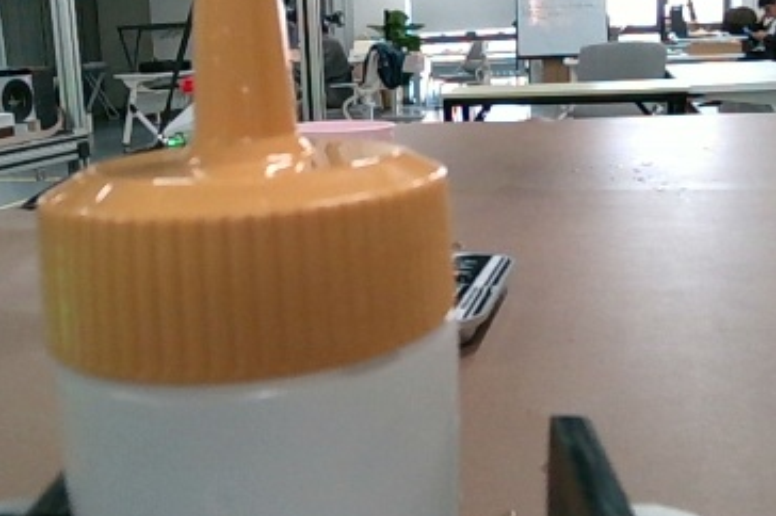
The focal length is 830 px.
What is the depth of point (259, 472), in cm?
8.8
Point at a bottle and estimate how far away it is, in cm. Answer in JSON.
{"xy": [256, 438], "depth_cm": 8.7}
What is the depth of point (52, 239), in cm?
9.3
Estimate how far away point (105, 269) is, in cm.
8.8
